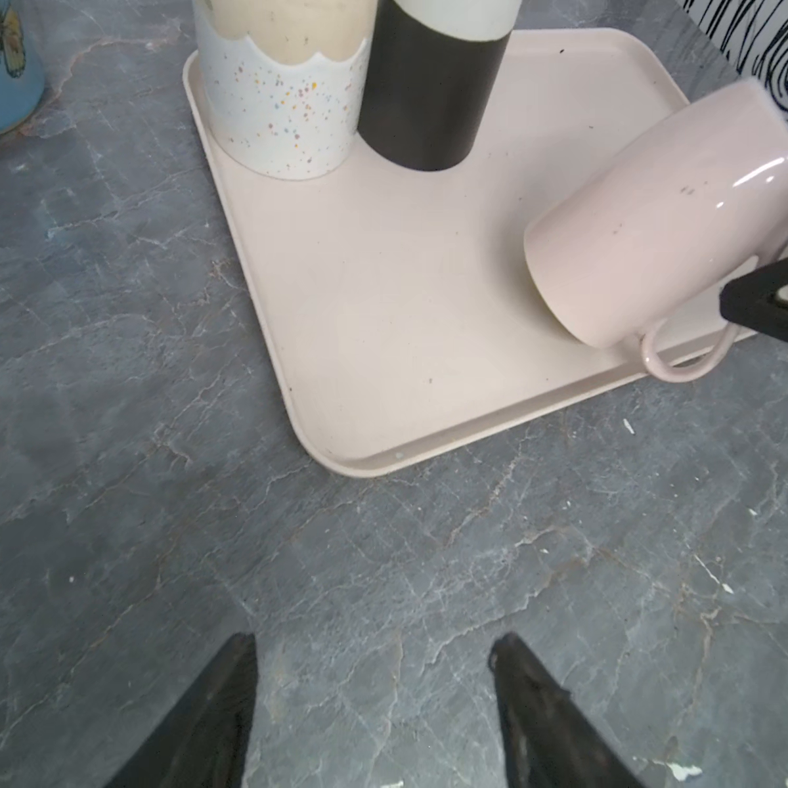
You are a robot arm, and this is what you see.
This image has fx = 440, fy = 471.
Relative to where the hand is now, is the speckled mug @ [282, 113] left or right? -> left
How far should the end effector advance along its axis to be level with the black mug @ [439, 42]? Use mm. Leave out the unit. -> 215
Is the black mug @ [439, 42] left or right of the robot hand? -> right
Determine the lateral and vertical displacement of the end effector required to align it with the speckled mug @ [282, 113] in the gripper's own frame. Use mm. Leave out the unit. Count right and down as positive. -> [-44, -109]
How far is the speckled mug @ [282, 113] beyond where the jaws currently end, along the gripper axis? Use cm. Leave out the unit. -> 19.8
